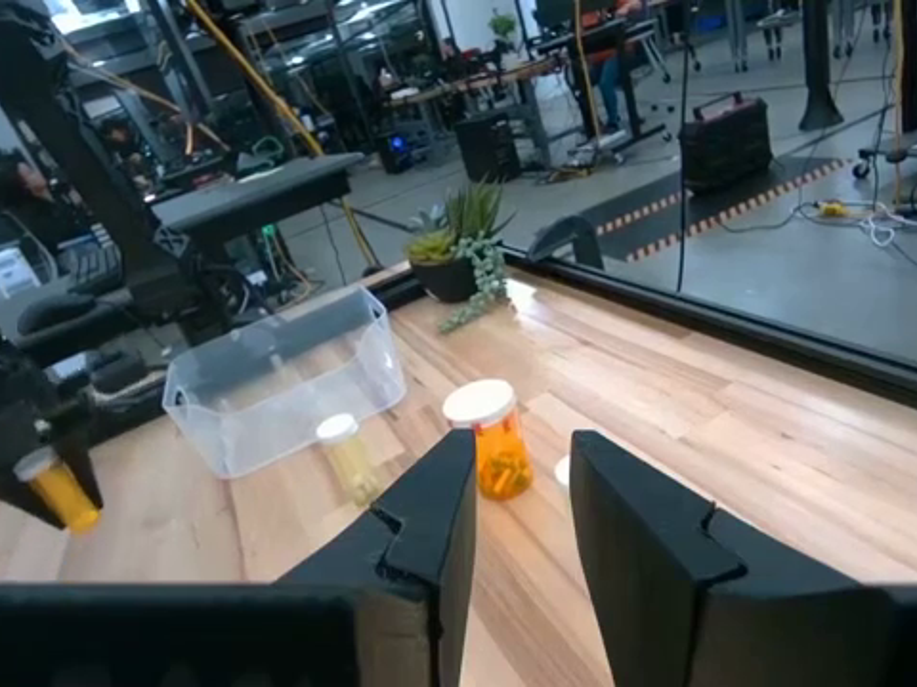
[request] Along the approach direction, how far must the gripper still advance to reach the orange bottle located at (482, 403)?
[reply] 25.4 centimeters.
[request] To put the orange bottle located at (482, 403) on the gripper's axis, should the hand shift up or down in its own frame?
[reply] Down.
